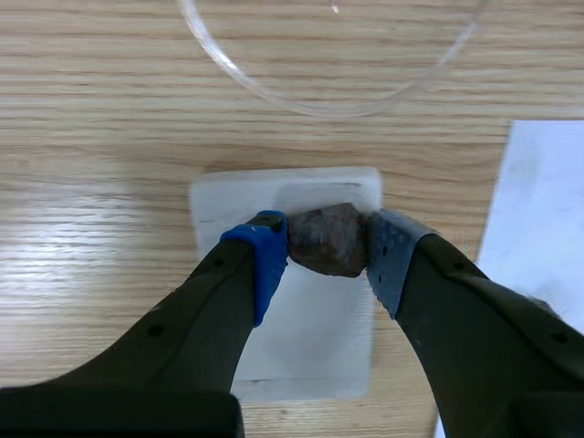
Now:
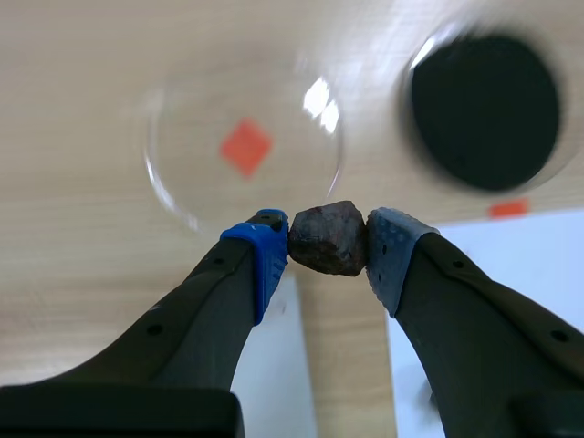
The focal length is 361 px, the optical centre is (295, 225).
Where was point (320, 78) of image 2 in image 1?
out of view
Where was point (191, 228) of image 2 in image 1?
[240, 83]
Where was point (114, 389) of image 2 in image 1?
on the gripper
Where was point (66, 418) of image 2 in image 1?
on the gripper
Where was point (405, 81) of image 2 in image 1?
out of view
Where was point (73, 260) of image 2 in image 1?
[67, 113]
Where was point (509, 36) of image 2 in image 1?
out of view
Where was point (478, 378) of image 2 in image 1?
on the gripper
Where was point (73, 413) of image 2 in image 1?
on the gripper
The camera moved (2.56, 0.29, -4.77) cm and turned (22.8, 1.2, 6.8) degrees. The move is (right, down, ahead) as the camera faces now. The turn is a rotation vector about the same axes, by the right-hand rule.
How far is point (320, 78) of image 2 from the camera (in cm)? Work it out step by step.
Same point in image 1: out of view, so can't triangulate
Estimated depth ≈ 16.2 cm
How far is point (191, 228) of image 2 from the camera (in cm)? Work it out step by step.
Same point in image 1: (240, 83)
Lens distortion: small
Corrected for the turn = (240, 83) rotated by (-22.8, -1.2, -6.8) degrees = (229, 240)
Parallax in x = 229 − 191 = 38 px
Pixels from centre = 229 − 295 = -66 px
Depth = (focal length × move right − pixels from centre × move ahead) / parallax = (361 × 2.56 − (-66) × (-4.77)) / 38 = (924.16 − 314.82) / 38 = 609.34 / 38 = 16.0 cm
